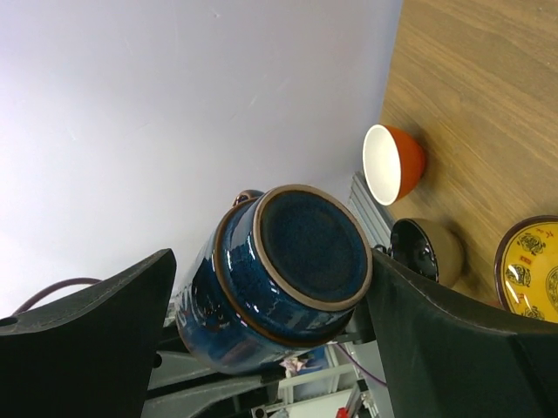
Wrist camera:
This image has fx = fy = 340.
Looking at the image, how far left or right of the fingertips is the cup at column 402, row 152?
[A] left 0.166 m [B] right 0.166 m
B
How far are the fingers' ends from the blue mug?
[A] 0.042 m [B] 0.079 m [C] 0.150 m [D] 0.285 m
A
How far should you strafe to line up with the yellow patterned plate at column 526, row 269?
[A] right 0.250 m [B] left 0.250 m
A
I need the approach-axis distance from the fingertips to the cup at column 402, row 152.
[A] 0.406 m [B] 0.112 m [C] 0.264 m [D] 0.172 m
C
